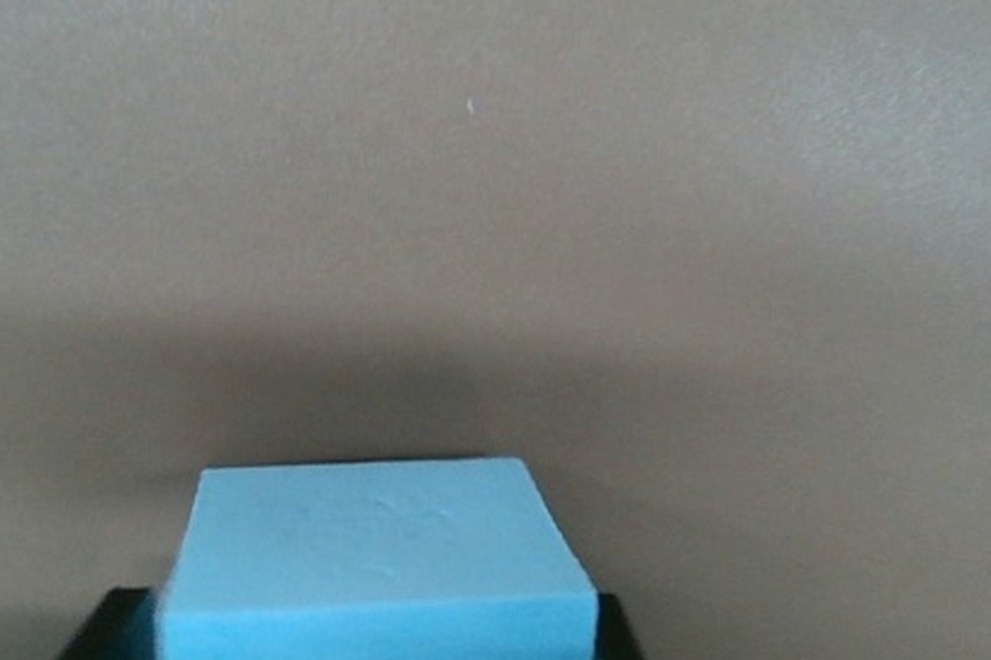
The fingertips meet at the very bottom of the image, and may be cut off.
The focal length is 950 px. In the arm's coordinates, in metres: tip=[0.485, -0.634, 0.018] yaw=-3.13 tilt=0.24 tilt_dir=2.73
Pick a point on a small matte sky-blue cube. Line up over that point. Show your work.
Small matte sky-blue cube: at (376, 639)
Spot straight below the gripper: (364, 630)
Offset right in the image: about -0.003 m
Offset up in the image: about 0.019 m
Image right, in the arm's axes = (cos(yaw), sin(yaw)) = (cos(-3.13), sin(-3.13)) = (-1.000, -0.012)
Image up, in the arm's axes = (-sin(yaw), cos(yaw)) = (0.012, -1.000)
Move = offset right * image right + offset up * image up = -0.003 * (-1.000, -0.012) + 0.019 * (0.012, -1.000) = (0.003, -0.019) m
Goal = tip + move = (0.485, -0.634) + (0.003, -0.019) = (0.488, -0.653) m
Distance to move = sqrt(0.003^2 + (-0.019)^2) = 0.019 m
Lined up before moving (within 0.02 m)? 0.019 < 0.02, so yes
